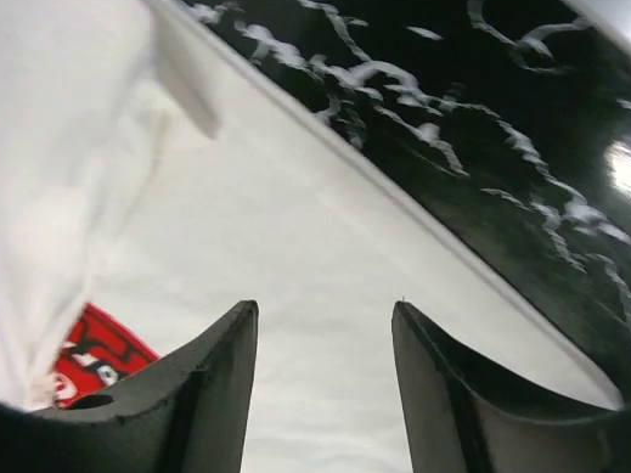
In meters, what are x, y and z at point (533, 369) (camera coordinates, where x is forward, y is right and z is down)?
(0.229, 0.107, 0.065)

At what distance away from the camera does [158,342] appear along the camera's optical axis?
34.2 cm

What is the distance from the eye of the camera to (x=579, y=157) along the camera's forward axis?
182 mm

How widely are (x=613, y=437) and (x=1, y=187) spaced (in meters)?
0.37

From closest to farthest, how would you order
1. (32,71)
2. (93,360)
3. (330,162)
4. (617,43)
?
(617,43) → (330,162) → (32,71) → (93,360)

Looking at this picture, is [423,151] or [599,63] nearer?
[599,63]

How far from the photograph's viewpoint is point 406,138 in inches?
8.14

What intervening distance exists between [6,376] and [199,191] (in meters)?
0.34

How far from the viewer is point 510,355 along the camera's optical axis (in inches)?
9.08

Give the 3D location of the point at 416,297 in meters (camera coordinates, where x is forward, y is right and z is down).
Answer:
(0.238, 0.051, 0.031)

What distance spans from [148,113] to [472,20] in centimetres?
16.9

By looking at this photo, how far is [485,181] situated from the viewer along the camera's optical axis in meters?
0.20

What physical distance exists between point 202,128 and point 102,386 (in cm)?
26.7

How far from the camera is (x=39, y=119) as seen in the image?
11.17 inches

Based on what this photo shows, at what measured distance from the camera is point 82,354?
0.39 meters

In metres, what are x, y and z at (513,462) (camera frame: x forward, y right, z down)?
(0.053, 0.023, 0.026)

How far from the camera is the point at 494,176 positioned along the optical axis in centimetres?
19.8

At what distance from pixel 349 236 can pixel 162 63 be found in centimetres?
12.7

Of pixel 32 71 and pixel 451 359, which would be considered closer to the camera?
pixel 451 359

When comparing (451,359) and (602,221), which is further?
(602,221)

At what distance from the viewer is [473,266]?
21.9cm

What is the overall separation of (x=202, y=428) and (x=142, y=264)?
0.803ft

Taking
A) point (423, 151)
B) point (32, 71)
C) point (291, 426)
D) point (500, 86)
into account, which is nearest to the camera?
point (500, 86)
